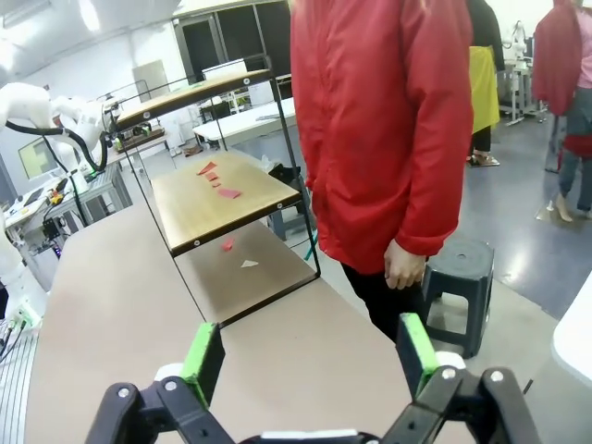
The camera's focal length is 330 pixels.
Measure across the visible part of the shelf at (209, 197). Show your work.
Real size ≈ 19.9 cm
Edge pixels: (161, 218), (266, 173)
Apparent size = √((266 - 161)² + (218 - 173)²) = 114 px
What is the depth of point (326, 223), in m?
0.802
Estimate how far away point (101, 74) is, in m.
4.624
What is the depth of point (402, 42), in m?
0.474
